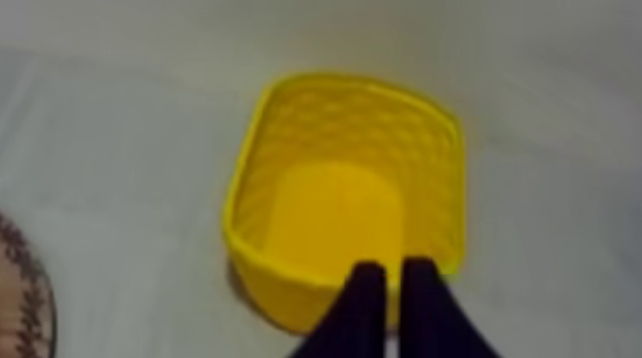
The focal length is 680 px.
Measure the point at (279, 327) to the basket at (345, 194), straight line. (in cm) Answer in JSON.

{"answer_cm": 15.3}

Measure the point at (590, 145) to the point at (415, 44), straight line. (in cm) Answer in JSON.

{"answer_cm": 22.7}

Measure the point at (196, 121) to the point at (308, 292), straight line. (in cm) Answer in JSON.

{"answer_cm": 28.0}

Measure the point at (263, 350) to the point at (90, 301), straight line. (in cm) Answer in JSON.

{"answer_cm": 15.2}

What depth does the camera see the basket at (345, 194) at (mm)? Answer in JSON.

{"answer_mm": 642}

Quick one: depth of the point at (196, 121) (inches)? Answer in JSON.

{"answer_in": 26.9}

